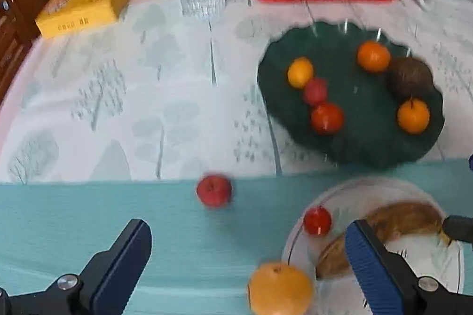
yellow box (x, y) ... (84,10)
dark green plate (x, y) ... (364,139)
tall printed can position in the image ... Not visible.
